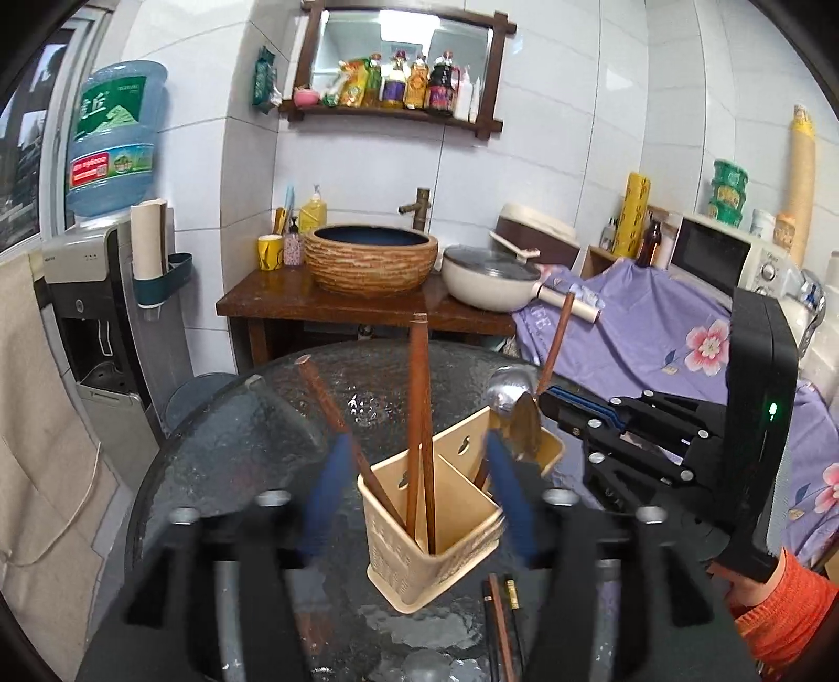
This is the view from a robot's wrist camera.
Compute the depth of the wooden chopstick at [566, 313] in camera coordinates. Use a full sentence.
Measured from the camera, the wooden chopstick at [566, 313] is 233 mm away.
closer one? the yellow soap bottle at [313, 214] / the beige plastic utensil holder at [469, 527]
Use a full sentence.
In this photo, of the yellow soap bottle at [313, 214] and the beige plastic utensil holder at [469, 527], the one closer to the camera is the beige plastic utensil holder.
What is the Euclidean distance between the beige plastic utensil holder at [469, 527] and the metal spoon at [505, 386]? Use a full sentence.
As the crow flies, the beige plastic utensil holder at [469, 527] to the metal spoon at [505, 386] is 117 mm.
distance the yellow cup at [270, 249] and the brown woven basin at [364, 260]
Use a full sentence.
The yellow cup at [270, 249] and the brown woven basin at [364, 260] sit about 415 mm from each other.
